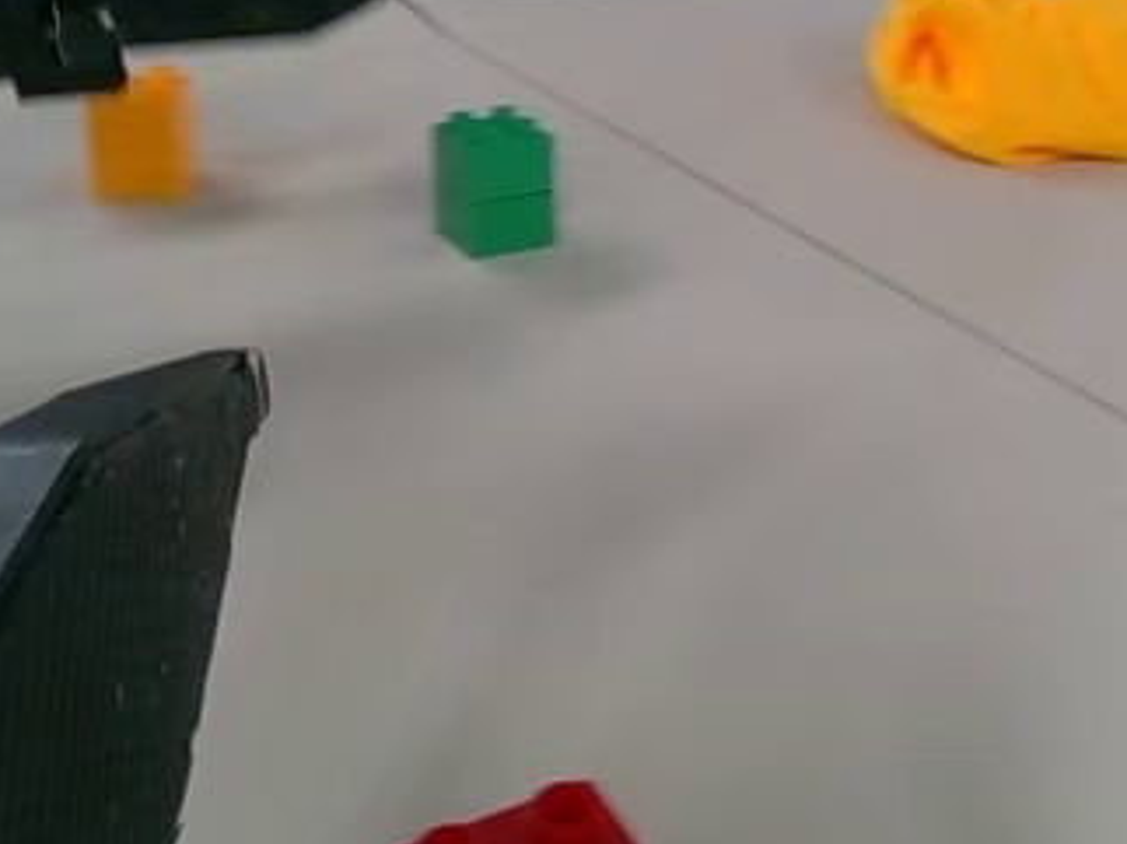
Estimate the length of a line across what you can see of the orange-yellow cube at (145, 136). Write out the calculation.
Real size ≈ 3.6 cm
Endpoints: (85, 136), (194, 136)
Apparent size = 194 - 85 = 109 px
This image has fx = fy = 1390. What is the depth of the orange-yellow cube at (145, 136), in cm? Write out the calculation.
Distance = focal length · real size / apparent size = 1390 · 3.6 / 109 = 45.9 cm
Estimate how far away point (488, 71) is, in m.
0.69
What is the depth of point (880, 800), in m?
0.24
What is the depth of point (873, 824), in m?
0.23
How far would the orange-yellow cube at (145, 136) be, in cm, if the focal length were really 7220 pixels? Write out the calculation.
Distance = focal length · real size / apparent size = 7220 · 3.6 / 109 = 238.5 cm
